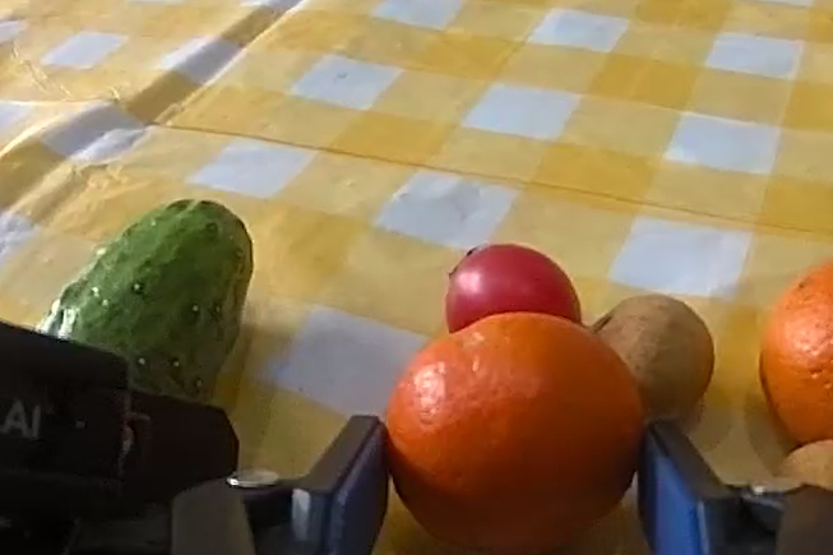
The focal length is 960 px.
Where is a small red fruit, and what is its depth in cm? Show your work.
Position in the image: (499, 278)
Endpoints: (448, 289), (569, 280)
Size in pixels = √((569 - 448)² + (289 - 280)²) = 121 px
Physical size ≈ 2.5 cm
Depth = focal length · physical size / size in pixels = 960 · 2.5 / 121 = 19.8 cm
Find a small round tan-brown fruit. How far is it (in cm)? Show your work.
Position in the image: (661, 342)
Endpoints: (631, 298), (697, 404)
Size in pixels = √((697 - 631)² + (404 - 298)²) = 125 px
Physical size ≈ 2.5 cm
Depth = focal length · physical size / size in pixels = 960 · 2.5 / 125 = 19.2 cm
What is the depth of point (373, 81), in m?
0.309
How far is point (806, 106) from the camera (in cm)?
28.6
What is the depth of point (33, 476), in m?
0.082
